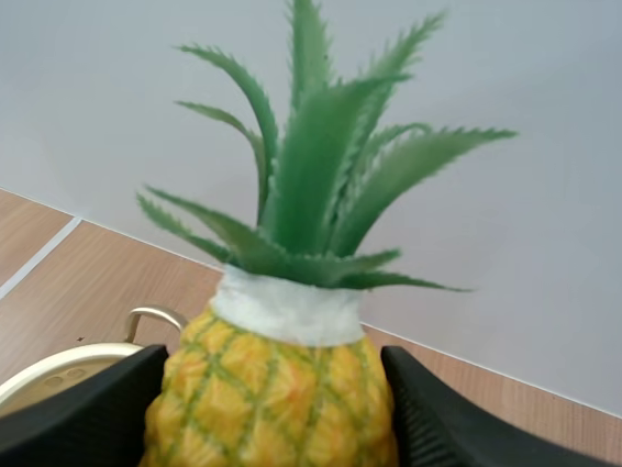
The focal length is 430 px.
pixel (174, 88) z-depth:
26.8cm
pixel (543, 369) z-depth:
33.5cm
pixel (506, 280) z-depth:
27.3cm
